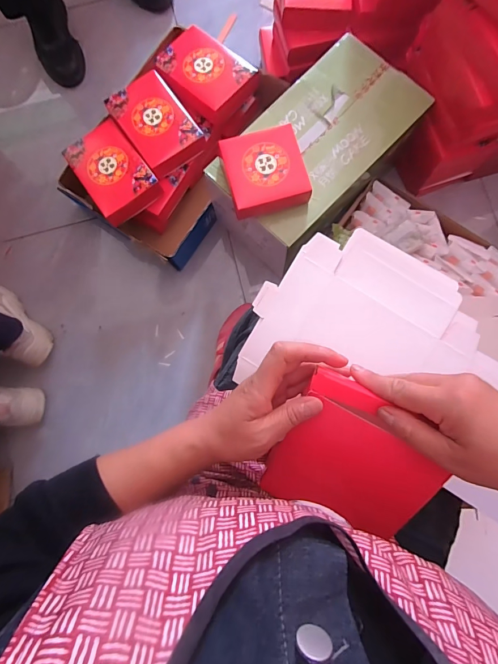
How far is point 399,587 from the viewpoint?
19.3 cm

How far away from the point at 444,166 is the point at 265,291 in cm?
58.1

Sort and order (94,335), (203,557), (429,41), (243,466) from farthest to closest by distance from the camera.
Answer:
1. (94,335)
2. (429,41)
3. (243,466)
4. (203,557)

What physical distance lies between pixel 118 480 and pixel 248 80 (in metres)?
0.799

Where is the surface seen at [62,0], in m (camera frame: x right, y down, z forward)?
(-0.501, -0.888, 0.924)

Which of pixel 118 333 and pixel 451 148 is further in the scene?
pixel 118 333

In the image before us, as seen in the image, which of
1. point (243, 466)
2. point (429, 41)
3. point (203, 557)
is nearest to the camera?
point (203, 557)

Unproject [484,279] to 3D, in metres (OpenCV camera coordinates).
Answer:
(0.481, -0.108, 0.721)

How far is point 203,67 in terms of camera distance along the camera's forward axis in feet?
2.430

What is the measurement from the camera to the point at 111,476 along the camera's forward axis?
0.294 metres

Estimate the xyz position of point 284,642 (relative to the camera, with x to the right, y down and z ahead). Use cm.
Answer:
(1.6, 14.2, 16.1)

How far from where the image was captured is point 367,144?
63.5 centimetres

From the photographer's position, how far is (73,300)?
33.07 inches

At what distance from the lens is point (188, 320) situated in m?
0.814

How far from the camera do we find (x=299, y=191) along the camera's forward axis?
0.585 meters

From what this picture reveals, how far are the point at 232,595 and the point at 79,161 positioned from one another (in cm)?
83.9

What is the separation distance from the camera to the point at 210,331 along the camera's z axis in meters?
0.811

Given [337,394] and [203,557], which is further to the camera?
[337,394]

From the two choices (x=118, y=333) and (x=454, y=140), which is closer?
(x=454, y=140)

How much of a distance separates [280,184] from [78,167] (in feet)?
1.507

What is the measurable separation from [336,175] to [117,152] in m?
0.458

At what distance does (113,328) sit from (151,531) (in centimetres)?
69.4

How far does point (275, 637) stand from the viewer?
0.531 ft
